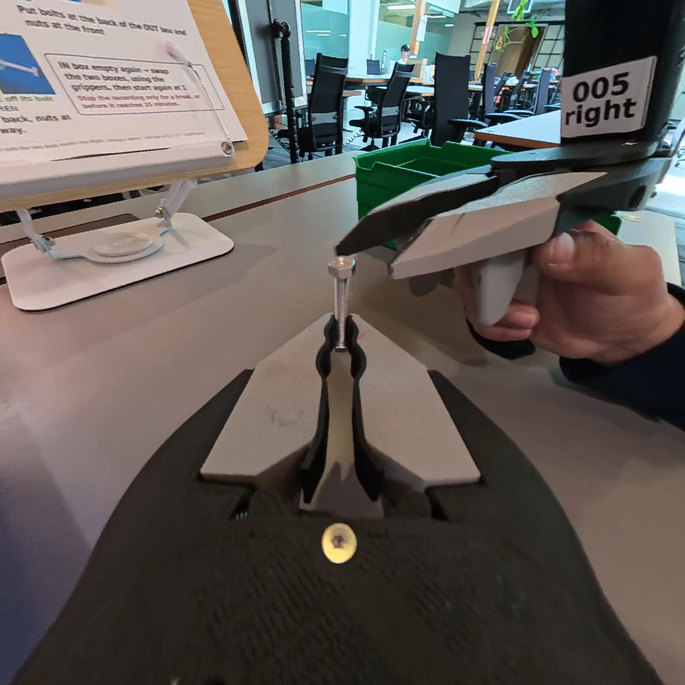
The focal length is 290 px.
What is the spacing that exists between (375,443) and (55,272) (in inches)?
16.67

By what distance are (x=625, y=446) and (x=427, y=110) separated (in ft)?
16.48

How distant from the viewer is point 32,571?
13.9 centimetres

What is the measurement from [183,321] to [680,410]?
38.8 centimetres

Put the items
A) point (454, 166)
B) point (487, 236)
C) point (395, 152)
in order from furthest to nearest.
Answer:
point (454, 166) > point (395, 152) > point (487, 236)

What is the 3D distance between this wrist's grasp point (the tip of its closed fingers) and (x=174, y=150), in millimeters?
237

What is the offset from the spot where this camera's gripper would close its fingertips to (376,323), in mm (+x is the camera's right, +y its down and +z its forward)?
(34, -4, 134)

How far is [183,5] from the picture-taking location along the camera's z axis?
26.9 cm

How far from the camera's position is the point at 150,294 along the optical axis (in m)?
0.30

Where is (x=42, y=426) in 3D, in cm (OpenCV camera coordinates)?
(-20.1, 5.7, 19.3)

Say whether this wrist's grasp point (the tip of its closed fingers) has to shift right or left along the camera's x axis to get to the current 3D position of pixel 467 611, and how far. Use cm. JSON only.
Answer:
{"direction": "right", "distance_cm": 1.9}

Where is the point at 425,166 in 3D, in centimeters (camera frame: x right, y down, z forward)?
(14.1, -29.9, 48.7)

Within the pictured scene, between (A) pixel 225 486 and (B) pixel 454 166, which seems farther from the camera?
(B) pixel 454 166

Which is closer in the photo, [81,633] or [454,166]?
[81,633]

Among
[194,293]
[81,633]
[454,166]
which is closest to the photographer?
[81,633]

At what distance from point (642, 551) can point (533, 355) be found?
14.4 centimetres

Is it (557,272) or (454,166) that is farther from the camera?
(454,166)

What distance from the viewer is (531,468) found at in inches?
2.61

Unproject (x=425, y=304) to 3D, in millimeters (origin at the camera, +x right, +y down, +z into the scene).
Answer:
(90, -42, 314)

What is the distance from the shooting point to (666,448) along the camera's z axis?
0.20m

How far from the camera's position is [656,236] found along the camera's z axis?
18.93 inches

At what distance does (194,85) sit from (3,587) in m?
0.39

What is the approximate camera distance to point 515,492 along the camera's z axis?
61 millimetres

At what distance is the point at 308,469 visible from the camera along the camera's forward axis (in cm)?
7.1

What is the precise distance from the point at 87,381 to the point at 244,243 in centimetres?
25.0

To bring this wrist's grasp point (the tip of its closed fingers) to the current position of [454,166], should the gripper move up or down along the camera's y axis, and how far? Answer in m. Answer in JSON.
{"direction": "up", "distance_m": 0.271}

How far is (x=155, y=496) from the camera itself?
0.06 metres
